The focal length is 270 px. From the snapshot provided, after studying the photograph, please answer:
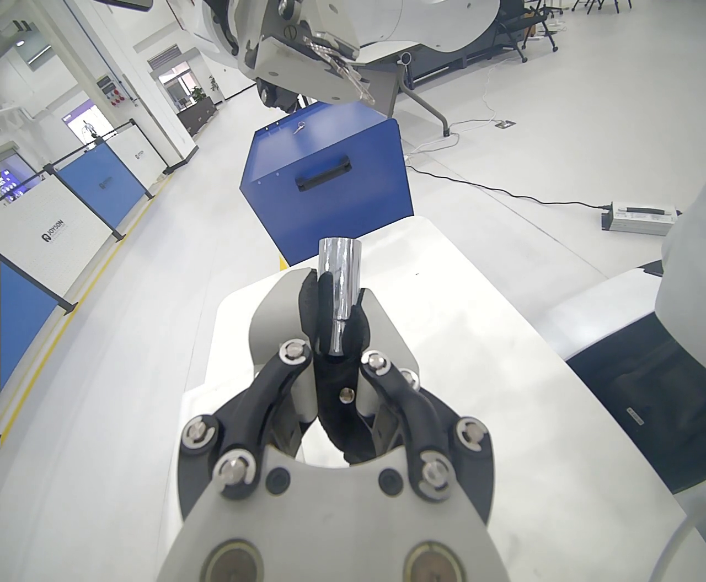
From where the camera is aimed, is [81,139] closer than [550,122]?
No

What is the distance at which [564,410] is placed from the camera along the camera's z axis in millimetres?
307

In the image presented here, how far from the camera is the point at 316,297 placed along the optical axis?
0.358 ft

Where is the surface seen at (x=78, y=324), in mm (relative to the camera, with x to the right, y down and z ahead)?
(-2487, 270, 2384)

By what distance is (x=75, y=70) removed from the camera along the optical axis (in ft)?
11.546

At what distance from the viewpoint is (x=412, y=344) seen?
0.442 meters

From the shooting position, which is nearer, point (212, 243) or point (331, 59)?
point (331, 59)

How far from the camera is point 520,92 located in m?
2.348

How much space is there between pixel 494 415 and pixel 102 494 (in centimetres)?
172.4

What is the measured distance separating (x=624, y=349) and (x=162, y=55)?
7841mm

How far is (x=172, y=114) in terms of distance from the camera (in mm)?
5195

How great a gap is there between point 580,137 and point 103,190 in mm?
5459

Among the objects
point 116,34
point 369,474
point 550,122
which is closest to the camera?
point 369,474

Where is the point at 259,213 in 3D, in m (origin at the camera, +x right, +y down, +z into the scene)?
(-0.205, -0.216, 0.688)

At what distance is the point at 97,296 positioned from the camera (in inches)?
103.38

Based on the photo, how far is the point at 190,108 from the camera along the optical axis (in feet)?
19.378

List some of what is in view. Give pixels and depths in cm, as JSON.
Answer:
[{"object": "chrome lock cylinder", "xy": [338, 285], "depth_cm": 10.7}]

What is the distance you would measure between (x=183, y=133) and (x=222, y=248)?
5.169m
